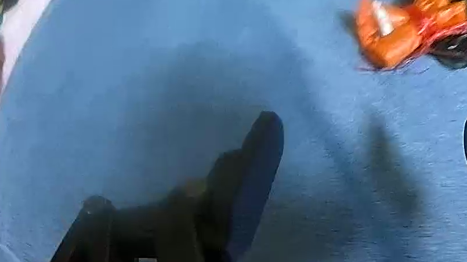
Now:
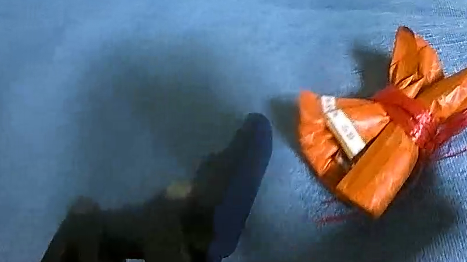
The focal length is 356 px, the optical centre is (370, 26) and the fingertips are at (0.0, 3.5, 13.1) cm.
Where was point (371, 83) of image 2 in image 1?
[405, 7]
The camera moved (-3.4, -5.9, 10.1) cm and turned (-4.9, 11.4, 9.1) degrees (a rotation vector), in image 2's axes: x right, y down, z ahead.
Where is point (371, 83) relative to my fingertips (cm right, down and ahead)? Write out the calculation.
Same point in image 1: (405, 7)
Lens distortion: small
Without the rotation = (405, 7) rotated by (4.9, -11.4, -9.1) degrees = (328, -23)
Shift in y = -23 - 83 = -106 px
Pixels from centre = -23 - 26 = -49 px
Depth = (focal length × move down - pixels from centre × move ahead) / shift = (356 × (-5.9) - (-49) × 10.1) / (-106) = (-2100.4 - (-494.9)) / (-106) = -1605.5 / (-106) = 15.1 cm
Right of the camera = (x - centre x) × depth / focal length = (371 - 370) × 15.1 / 356 = 0.0 cm
Down from the camera = (y - centre y) × depth / focal length = (83 - 26) × 15.1 / 356 = 2.4 cm
Offset = (right, down, depth) - fingertips = (0.0, 2.4, 15.1) - (0.0, 3.5, 13.1) = (0.0, -1.1, 2.0) cm
Would closing now pinch that exact spot? no
